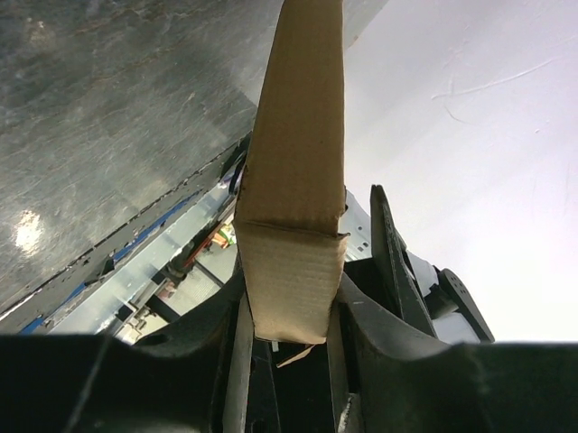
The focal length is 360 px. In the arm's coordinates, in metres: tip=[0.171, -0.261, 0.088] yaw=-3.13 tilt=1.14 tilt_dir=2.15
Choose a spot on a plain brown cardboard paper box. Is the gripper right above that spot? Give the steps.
Plain brown cardboard paper box: at (292, 198)
Where the gripper would land: (126, 131)
Error right in the image ≈ 0.027 m
Error up in the image ≈ 0.047 m (measured parallel to the ground, though from here the point appears below the landing spot)
Image right, in the arm's axes = (cos(yaw), sin(yaw)) = (cos(-3.13), sin(-3.13)) = (-1.000, -0.012)
Image up, in the arm's axes = (-sin(yaw), cos(yaw)) = (0.012, -1.000)
Move = error right × image right + error up × image up = 0.027 × (-1.000, -0.012) + 0.047 × (0.012, -1.000) = (-0.026, -0.047) m
New position = tip + move = (0.171, -0.261) + (-0.026, -0.047) = (0.145, -0.308) m
Length of the move = √((-0.026)² + (-0.047)²) = 0.054 m
Lined up (within 0.02 m)? 0.054 ≥ 0.02, so no
